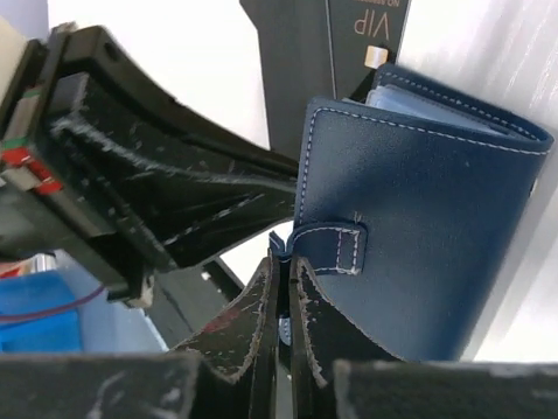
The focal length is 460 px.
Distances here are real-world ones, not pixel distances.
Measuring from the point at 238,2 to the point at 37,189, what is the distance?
16.1cm

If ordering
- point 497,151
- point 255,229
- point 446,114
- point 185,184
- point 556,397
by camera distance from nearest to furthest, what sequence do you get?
point 556,397, point 497,151, point 446,114, point 185,184, point 255,229

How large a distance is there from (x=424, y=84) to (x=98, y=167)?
0.118 meters

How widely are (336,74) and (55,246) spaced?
0.444 feet

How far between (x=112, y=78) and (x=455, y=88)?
0.121 m

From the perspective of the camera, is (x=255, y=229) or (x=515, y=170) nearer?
(x=515, y=170)

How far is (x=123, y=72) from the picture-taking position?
168 millimetres

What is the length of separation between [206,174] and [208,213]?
29 mm

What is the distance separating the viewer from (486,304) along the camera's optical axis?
0.164 meters

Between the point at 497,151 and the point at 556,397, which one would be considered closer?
the point at 556,397

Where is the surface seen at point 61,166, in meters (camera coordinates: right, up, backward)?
(-0.068, 0.014, -0.146)

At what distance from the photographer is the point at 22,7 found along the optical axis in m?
0.626

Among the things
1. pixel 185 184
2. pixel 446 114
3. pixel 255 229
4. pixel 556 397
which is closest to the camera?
pixel 556 397

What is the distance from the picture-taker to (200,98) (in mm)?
308

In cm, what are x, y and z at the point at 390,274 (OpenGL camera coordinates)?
(3.9, -2.3, -15.9)

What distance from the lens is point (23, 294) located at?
0.672 metres

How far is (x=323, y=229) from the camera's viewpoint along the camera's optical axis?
15.7 centimetres

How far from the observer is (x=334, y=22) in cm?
19.9

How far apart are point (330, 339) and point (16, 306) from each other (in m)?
0.681

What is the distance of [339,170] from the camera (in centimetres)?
15.2

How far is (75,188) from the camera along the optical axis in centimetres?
15.2

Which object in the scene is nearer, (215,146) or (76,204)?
(76,204)

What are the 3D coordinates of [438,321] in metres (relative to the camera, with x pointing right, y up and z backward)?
(0.056, -0.040, -0.160)
